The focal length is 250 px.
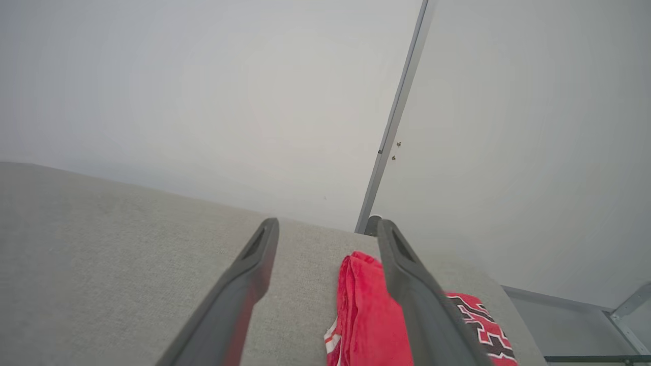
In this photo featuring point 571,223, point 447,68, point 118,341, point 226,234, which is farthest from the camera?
point 571,223

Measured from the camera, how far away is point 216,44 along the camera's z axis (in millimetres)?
496

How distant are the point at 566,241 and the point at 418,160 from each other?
0.527 m

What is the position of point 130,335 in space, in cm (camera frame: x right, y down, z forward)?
(-19.8, 15.4, 24.3)

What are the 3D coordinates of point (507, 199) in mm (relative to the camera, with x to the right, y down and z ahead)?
(480, 44, 662)

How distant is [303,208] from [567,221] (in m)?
0.731

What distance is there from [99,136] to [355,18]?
0.683 metres

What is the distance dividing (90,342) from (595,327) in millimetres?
1460

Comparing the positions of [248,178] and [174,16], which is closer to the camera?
[174,16]

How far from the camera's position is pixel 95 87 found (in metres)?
0.561

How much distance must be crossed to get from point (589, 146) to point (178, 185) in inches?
40.77

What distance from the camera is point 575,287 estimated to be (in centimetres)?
79.8

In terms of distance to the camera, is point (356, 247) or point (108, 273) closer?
point (108, 273)

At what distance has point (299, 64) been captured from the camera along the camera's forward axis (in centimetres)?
49.9

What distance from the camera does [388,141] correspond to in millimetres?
577

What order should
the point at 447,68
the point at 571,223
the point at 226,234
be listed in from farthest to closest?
the point at 571,223
the point at 447,68
the point at 226,234

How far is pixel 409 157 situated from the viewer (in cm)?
62.9

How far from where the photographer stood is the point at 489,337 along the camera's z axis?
11.58 inches

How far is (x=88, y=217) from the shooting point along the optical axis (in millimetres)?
369

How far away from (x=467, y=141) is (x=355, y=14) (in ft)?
1.245

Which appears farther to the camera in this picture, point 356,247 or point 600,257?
point 600,257

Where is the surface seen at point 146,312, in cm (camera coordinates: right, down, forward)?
(-19.6, 14.1, 26.4)

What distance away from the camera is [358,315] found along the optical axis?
266mm
